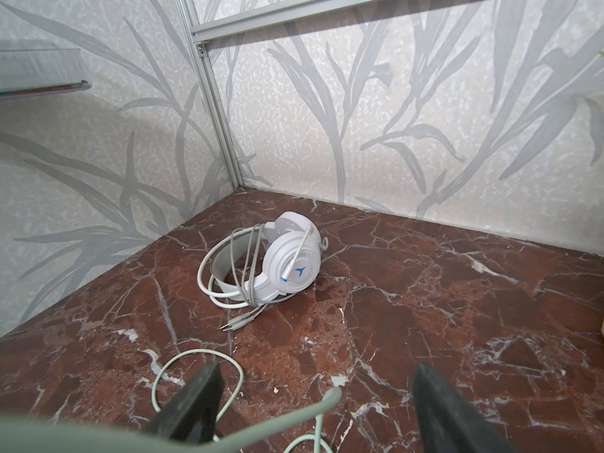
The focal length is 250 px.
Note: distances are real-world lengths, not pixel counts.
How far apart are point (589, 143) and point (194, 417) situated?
58.2 centimetres

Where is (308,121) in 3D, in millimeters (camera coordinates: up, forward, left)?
(244, 636, -19)

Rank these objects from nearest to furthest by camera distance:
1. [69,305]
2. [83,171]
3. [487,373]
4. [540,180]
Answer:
1. [487,373]
2. [540,180]
3. [69,305]
4. [83,171]

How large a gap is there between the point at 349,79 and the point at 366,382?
0.52 metres

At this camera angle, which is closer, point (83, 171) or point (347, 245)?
point (347, 245)

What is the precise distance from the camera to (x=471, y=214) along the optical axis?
514 mm

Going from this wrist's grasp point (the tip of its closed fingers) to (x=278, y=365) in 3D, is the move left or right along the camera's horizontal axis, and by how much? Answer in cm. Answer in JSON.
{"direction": "left", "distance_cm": 3.4}

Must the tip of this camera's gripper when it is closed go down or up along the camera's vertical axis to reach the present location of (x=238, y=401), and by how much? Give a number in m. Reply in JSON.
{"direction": "down", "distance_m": 0.147}

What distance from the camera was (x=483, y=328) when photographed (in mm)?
329

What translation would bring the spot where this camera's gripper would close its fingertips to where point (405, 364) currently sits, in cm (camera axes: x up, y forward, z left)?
(-10.9, 21.7, -12.6)

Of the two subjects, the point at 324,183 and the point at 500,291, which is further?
the point at 324,183

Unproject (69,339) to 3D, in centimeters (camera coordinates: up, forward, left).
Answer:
(-17.4, 43.5, 38.0)

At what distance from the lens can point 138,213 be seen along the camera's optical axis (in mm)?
682

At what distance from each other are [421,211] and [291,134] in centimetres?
37.7

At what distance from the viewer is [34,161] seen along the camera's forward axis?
0.52 meters

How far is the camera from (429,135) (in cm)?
49.5

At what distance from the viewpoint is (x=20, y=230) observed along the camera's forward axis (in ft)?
1.71

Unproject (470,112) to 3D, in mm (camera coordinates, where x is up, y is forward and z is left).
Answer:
(189, 439, -300)

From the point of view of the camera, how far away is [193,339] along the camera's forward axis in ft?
1.30

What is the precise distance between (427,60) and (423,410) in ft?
1.71

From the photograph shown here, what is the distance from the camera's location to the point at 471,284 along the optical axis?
0.39 metres

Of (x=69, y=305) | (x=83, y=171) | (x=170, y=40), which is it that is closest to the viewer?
(x=69, y=305)

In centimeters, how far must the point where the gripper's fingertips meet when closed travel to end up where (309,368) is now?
26.4

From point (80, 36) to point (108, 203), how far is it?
31.9 centimetres

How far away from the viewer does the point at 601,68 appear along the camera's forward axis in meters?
0.33

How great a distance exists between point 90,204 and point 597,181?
0.97 m
